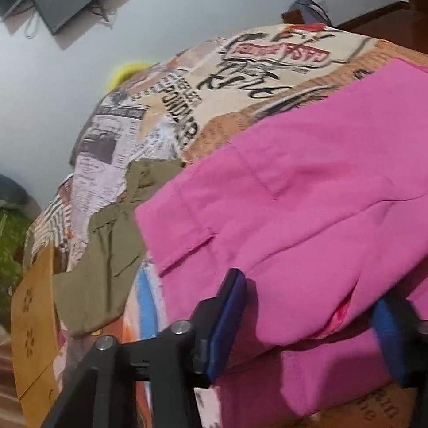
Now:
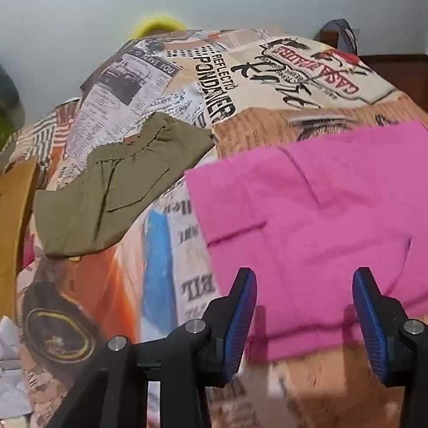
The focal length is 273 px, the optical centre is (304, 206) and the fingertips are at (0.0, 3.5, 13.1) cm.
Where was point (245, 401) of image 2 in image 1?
out of view
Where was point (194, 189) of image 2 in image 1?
[142, 221]
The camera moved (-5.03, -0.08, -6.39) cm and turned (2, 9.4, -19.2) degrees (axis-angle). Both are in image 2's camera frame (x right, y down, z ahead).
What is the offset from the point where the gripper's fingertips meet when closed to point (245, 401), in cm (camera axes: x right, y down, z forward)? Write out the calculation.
Same point in image 1: out of view, so can't triangulate
Estimated depth ≈ 13.5 cm
Right of the camera ≈ -3.7 cm
Down from the camera ≈ 12.1 cm
From the fingertips = (right, down, depth) − fingertips = (-3.7, 12.1, 13.5) − (0.0, 3.5, 13.1) = (-3.7, 8.6, 0.4) cm
Between the fingers? no
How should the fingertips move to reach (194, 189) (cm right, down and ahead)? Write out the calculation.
Same point in image 1: (142, 221)
Lens distortion: too large to triangulate
Estimated depth ≈ 23.1 cm
Right of the camera ≈ -9.9 cm
Down from the camera ≈ -1.5 cm
From the fingertips = (right, down, depth) − fingertips = (-9.9, -1.5, 23.1) − (0.0, 3.5, 13.1) = (-9.9, -5.0, 10.0) cm
Between the fingers? no
